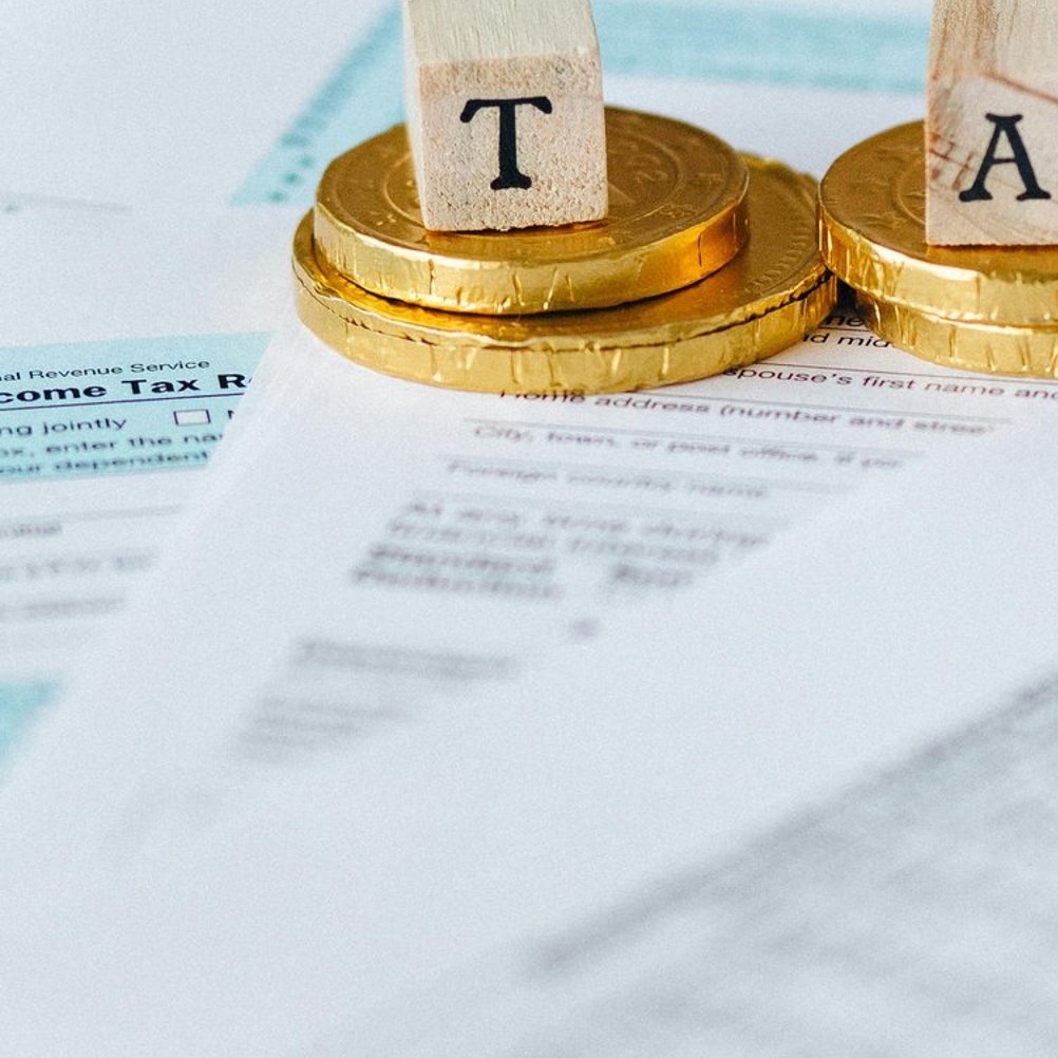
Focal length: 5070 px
In the comparison between the spot at 94,884 and the stack of gold coins at 569,283, the closer to the camera is the spot at 94,884.
The camera's distance to the wooden letter tile at 1022,104 is greater than its distance to the spot at 561,929 by 5.5 cm.
Relative to the camera, the gold foil chocolate coin at 593,338 sits at a depth of 35.9 cm.
The photo places the spot at 785,734 at a depth of 32.0 cm.
The distance of the wooden letter tile at 1022,104 from the gold foil chocolate coin at 593,338 is about 3.5 cm.
From the viewpoint of this photo, the spot at 399,461 is 35.3 cm away.
The distance separating the spot at 399,461 and the stack of gold coins at 569,283 is roughly 1.9 cm.
